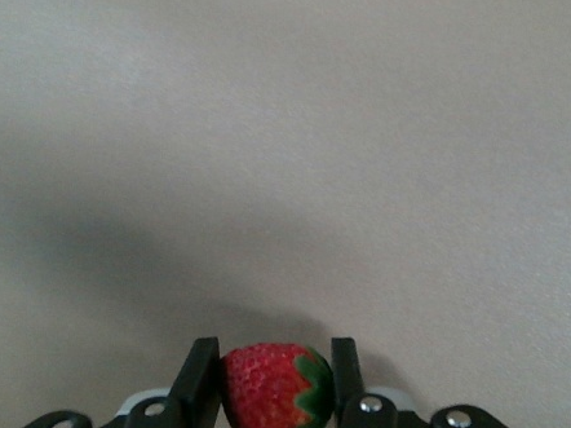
Query: How much more remote from the camera is point column 140, row 294 than the strawberry @ column 273, row 396? Answer in meters. A rough figure will do.
Result: 0.07
Query: So how far away from us is point column 350, row 88 in this picture? Answer in meters. A rough figure will do.
Result: 0.19
Query: I want to know how far point column 206, row 334 is from the camera. Answer in meters. A rough figure will do.
Result: 0.20
Query: In this image, is point column 446, row 193 over 0.4 meters away from the camera?
Result: nope
Query: Estimate the camera's range to point column 39, row 210. Answer in meters. A rough figure will do.
Result: 0.22
